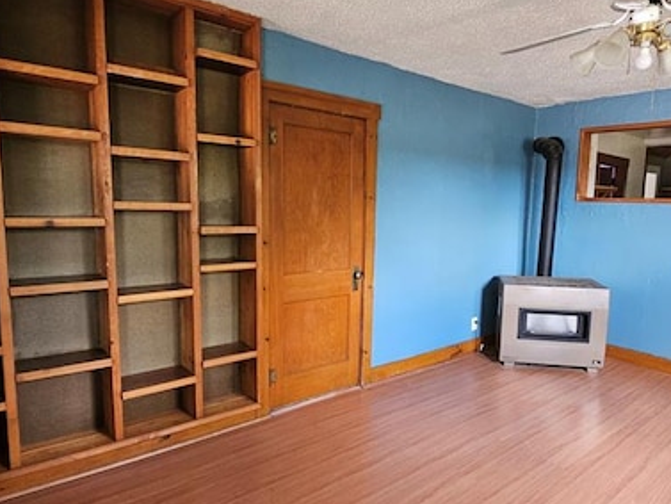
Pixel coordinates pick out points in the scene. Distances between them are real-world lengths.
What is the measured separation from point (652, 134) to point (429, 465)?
493 centimetres

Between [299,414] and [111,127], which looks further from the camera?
[299,414]

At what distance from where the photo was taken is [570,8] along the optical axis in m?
2.12

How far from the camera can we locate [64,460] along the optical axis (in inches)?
89.8

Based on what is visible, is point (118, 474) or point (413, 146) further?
point (413, 146)

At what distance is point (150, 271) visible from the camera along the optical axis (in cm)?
260

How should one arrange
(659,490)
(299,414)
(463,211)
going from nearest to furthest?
(659,490), (299,414), (463,211)

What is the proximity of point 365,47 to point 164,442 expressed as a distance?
2597 mm

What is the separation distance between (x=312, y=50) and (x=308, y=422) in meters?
2.31

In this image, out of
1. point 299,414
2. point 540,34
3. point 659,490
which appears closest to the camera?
point 659,490

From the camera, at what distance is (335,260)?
3.17m

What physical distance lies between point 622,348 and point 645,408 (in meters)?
1.09

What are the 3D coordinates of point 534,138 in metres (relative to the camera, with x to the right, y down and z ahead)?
(2.00, -1.13, 4.37)

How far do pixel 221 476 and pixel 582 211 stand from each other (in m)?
3.77

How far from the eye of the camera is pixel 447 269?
12.5ft

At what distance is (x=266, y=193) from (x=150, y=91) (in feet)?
2.62

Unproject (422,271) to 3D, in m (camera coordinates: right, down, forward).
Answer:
(0.73, 0.16, 3.64)

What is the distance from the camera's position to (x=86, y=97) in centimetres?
235

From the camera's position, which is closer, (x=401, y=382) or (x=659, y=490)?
(x=659, y=490)

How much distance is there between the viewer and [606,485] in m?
2.13

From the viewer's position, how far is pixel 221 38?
2638 millimetres

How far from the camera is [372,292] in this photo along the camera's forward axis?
3349 millimetres

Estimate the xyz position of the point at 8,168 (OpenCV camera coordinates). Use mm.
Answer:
(-1462, -376, 2211)
